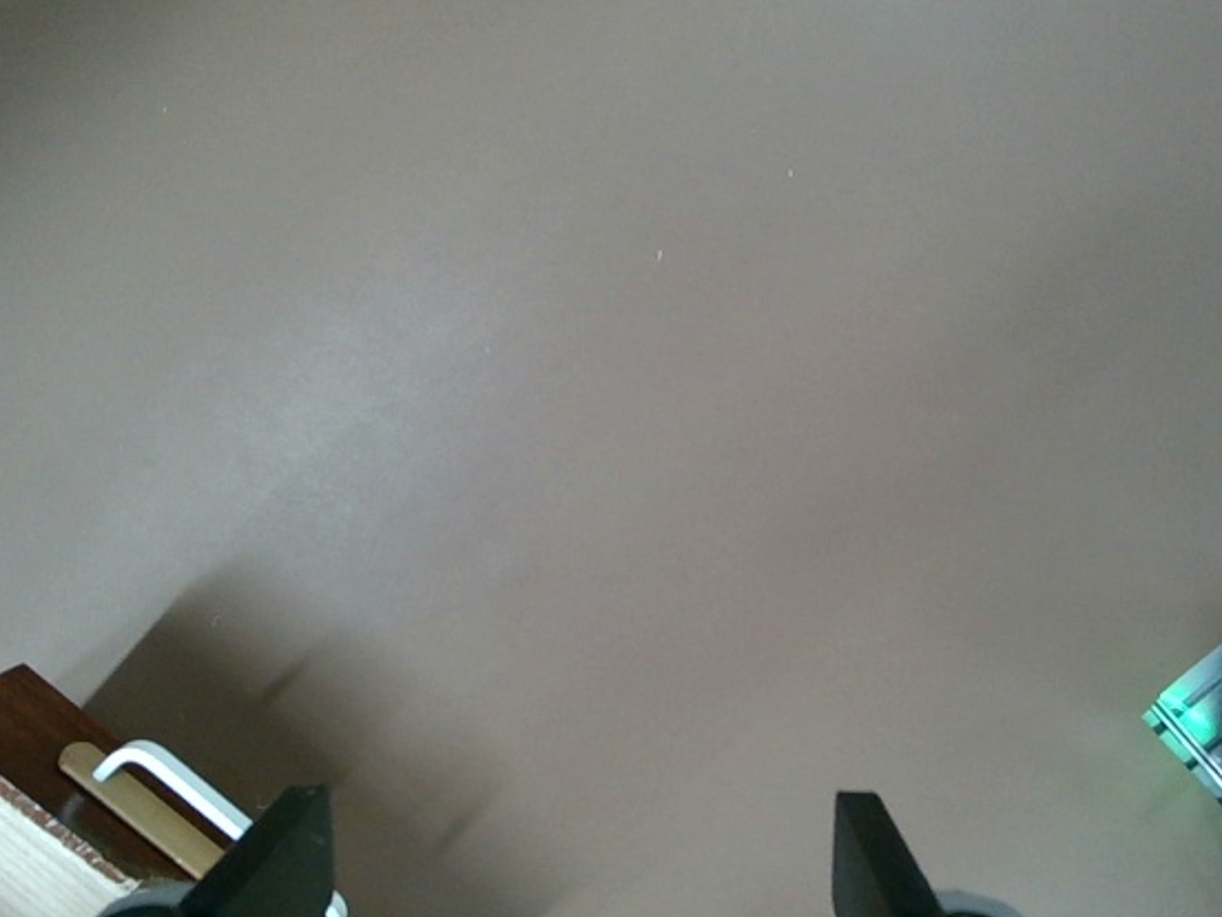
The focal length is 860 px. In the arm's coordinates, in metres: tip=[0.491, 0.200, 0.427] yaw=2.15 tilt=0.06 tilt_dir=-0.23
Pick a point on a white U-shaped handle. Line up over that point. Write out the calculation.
White U-shaped handle: at (147, 754)
Going straight down, the gripper lands at: (655, 482)
Offset right in the image ≈ -0.296 m
Offset up in the image ≈ -0.140 m
Image right, in the arm's axes = (cos(yaw), sin(yaw)) = (cos(2.15), sin(2.15)) = (-0.547, 0.837)
Image up, in the arm's axes = (-sin(yaw), cos(yaw)) = (-0.837, -0.547)
Move = offset right × image right + offset up × image up = -0.296 × (-0.547, 0.837) + (-0.140) × (-0.837, -0.547) = (0.279, -0.171) m
Target = tip + move = (0.491, 0.200) + (0.279, -0.171) = (0.770, 0.029) m
Length of the move = √(0.279² + (-0.171)²) = 0.327 m
Lined up before the move (within 0.02 m)? 0.327 ≥ 0.02, so no
